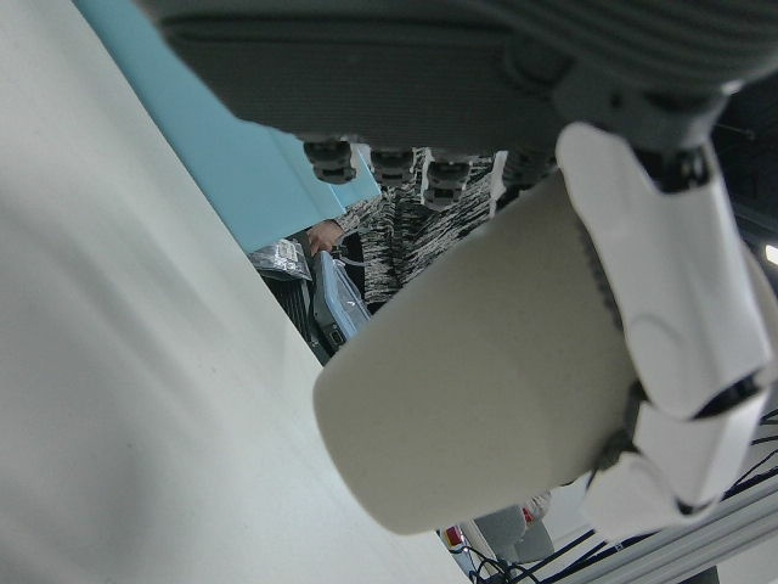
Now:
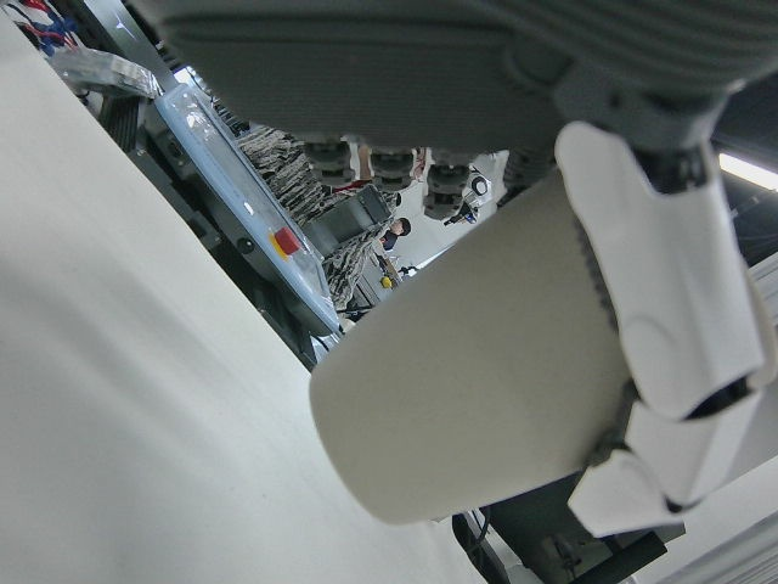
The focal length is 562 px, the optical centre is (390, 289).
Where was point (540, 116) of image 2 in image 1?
on the gripper
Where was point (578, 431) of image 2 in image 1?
moved
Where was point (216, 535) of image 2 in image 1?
out of view
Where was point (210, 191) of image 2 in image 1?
hidden
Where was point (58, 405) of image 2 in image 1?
out of view
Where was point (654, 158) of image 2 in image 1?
on the gripper
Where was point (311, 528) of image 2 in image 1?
out of view
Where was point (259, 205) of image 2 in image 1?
hidden
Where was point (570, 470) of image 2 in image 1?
on the gripper
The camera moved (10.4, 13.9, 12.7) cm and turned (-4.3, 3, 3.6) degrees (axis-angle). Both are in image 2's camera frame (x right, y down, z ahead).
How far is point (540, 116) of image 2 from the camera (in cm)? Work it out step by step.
Same point in image 1: it moves with the camera, so can't triangulate
Estimated depth ≈ 8.3 cm
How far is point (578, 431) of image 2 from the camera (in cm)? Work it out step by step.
Same point in image 1: it moved, so can't triangulate
Estimated depth ≈ 11.3 cm
